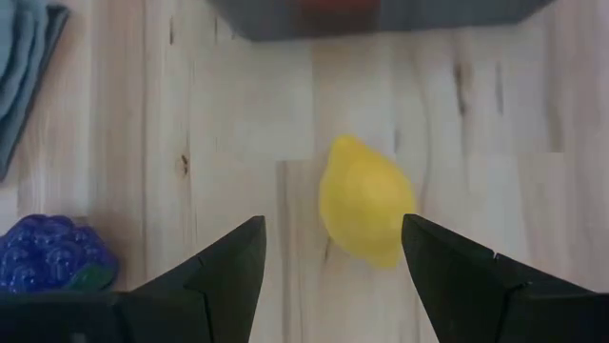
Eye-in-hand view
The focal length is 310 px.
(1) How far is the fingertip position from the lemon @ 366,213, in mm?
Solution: Roughly 26 mm
